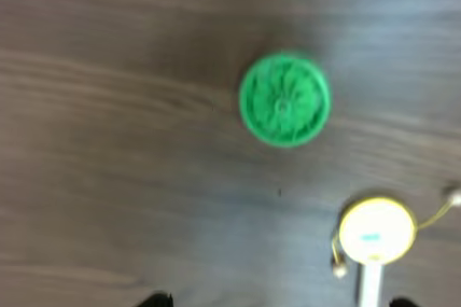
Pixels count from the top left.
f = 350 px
### What's the minimum gripper opening that fits around the green round toy at column 284, row 86? Round it.
~5 centimetres.

### For the log: distance between the white handle at column 371, row 275 and the green round toy at column 284, row 86? Round it.
~15 centimetres.

### Tell me the distance from the viewpoint to the green round toy at column 284, row 86. Round it.
~19 centimetres.

